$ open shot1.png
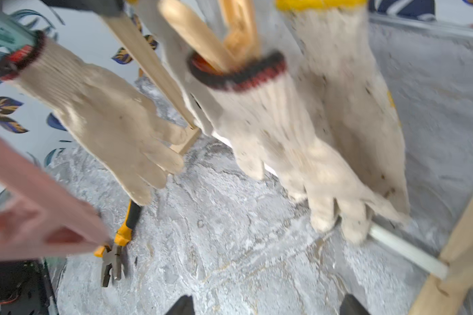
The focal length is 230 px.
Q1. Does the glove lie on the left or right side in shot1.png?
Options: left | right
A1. left

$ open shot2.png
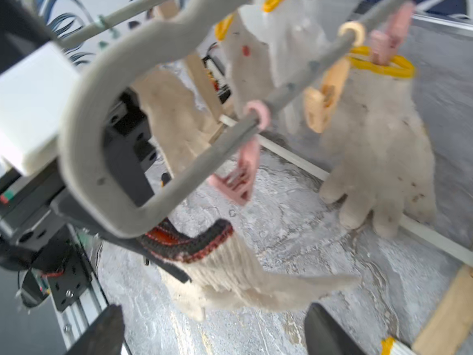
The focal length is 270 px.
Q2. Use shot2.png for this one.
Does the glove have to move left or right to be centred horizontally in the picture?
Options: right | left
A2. left

